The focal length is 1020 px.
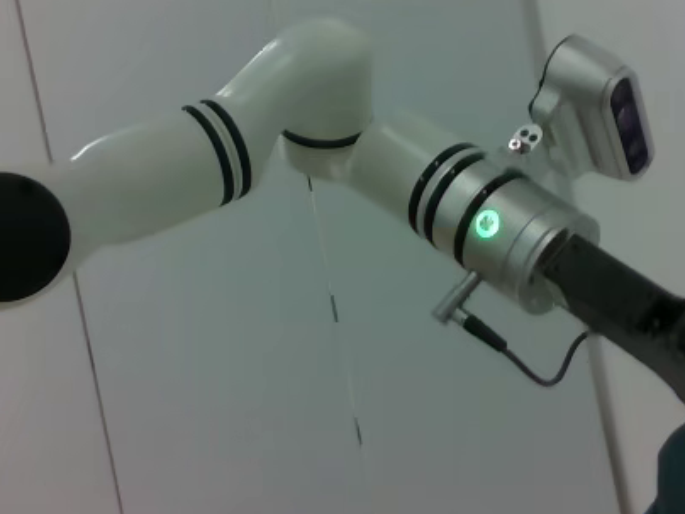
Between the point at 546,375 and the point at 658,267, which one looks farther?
the point at 546,375

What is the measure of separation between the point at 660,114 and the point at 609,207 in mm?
206

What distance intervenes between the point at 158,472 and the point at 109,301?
279mm

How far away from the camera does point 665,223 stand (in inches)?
45.02

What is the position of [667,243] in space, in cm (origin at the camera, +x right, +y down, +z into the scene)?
(36.8, -1.5, 115.4)

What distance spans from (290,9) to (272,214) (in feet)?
1.031

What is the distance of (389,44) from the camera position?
1.556 meters

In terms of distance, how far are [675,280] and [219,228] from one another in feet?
2.397

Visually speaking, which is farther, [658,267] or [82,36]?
[82,36]

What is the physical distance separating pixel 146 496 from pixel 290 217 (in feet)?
1.609

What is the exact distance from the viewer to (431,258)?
159.0 centimetres

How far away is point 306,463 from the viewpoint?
1.623 meters

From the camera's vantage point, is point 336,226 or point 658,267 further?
point 336,226

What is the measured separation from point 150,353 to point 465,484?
53.5 centimetres

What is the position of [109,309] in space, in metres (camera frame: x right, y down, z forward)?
(-0.363, 0.082, 1.623)

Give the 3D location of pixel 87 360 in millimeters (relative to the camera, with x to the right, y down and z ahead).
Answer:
(-397, 161, 1625)

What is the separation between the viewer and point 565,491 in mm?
1608

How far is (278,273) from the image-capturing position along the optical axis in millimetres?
1605

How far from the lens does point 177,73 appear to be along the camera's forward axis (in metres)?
1.593

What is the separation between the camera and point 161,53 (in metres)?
1.593

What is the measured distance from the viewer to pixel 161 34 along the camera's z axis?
1591 millimetres
